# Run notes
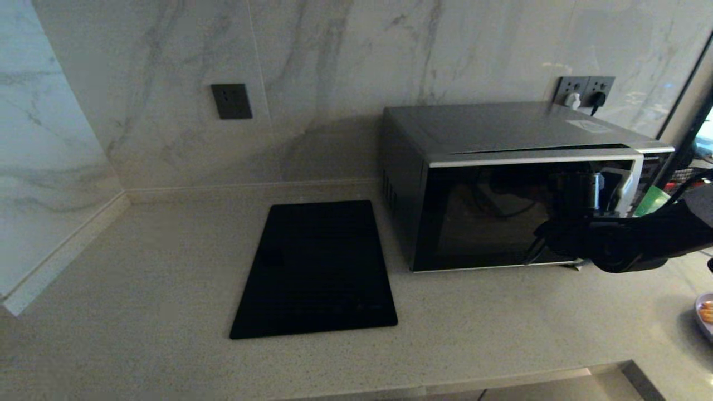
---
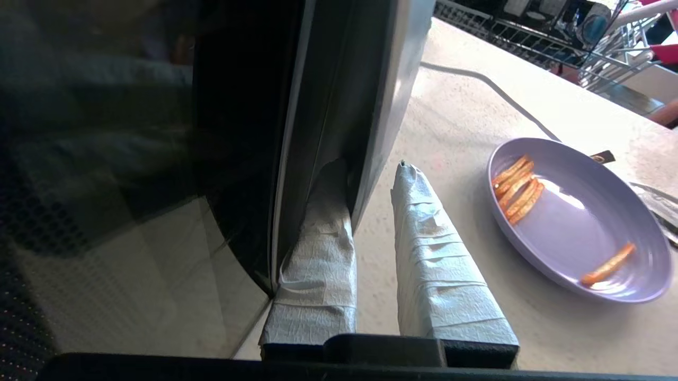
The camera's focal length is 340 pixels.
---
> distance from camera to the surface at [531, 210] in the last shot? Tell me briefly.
Roughly 35.7 centimeters.
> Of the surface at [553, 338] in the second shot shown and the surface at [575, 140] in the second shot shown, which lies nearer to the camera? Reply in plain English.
The surface at [553, 338] in the second shot shown, I think.
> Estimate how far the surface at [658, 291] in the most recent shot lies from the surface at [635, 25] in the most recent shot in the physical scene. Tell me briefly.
roughly 84.2 centimeters
